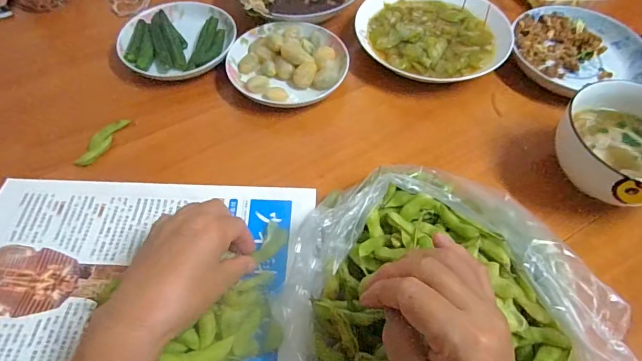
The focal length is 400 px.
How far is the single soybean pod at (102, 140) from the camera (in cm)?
46.9
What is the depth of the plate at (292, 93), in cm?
52.6
